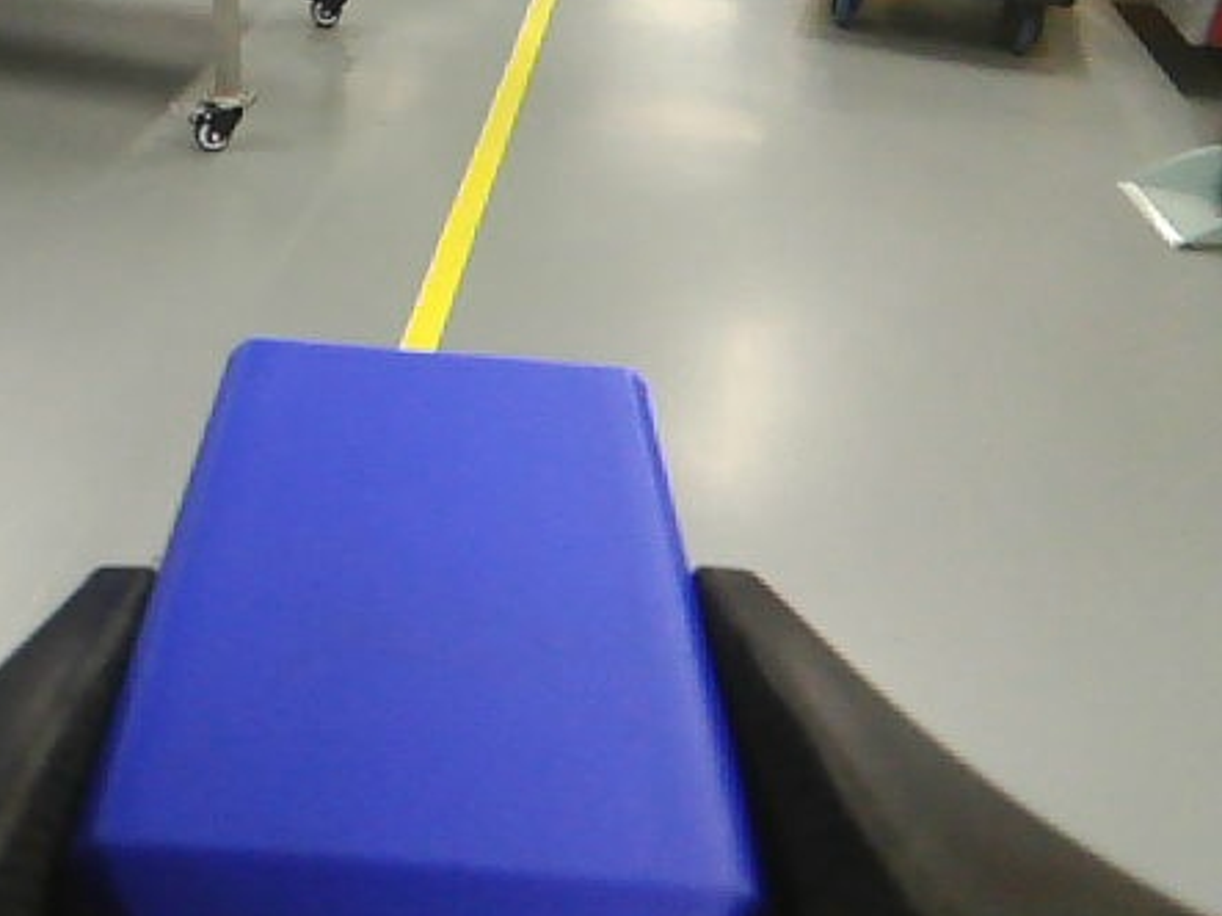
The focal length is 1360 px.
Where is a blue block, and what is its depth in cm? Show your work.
Location: (420, 771)
Edges: (133, 668), (719, 711)
Apparent size = √((719 - 133)² + (711 - 668)²) = 588 px
Actual size ≈ 4.2 cm
Distance from the camera = focal length × actual size / apparent size = 1360 × 4.2 / 588 = 9.7 cm
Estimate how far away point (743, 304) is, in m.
2.20
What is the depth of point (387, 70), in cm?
294.8
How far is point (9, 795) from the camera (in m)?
0.08
